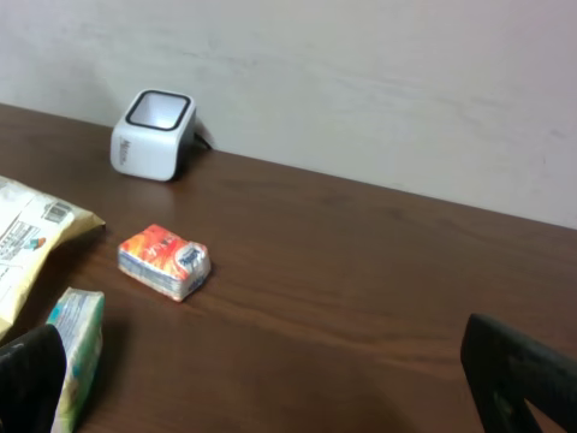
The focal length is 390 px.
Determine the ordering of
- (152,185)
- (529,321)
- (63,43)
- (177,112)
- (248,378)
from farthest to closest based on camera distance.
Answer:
(63,43)
(177,112)
(152,185)
(529,321)
(248,378)

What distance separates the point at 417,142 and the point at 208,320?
416 mm

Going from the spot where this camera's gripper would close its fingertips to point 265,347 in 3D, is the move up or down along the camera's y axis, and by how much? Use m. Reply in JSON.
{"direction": "down", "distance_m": 0.070}

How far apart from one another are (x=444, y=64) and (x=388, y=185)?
186 mm

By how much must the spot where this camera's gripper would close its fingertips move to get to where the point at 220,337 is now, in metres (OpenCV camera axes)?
(-0.047, 0.062, 0.215)

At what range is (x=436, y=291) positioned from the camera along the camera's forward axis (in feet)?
1.374

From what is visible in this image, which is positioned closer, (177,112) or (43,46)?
(177,112)

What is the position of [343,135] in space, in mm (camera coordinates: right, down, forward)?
(81, -122, 595)

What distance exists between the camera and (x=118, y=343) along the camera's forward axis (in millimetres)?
283

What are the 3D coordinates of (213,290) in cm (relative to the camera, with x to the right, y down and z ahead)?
(-6.9, 6.8, 35.2)

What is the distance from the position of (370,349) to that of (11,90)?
0.700 metres

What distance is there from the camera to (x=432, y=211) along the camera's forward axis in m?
0.583

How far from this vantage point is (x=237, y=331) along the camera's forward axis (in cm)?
31.8

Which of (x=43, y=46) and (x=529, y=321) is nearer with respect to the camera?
(x=529, y=321)

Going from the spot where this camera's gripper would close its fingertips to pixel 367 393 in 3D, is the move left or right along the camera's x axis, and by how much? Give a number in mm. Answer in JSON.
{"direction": "right", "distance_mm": 66}

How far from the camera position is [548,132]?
55.8 centimetres

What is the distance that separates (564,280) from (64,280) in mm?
547

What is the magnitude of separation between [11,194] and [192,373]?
0.223 meters

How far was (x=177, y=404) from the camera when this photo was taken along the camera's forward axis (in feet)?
0.833

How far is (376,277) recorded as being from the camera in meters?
0.421

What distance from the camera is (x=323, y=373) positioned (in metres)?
0.301

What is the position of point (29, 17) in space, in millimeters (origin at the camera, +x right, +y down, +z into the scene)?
(-401, -309, 567)

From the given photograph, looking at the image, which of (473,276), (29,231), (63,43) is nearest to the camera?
(29,231)

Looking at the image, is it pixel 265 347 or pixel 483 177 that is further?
pixel 483 177

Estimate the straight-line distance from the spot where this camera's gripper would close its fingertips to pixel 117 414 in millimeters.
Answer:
199

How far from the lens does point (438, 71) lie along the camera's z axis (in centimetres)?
53.8

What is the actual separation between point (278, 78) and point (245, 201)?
0.196 m
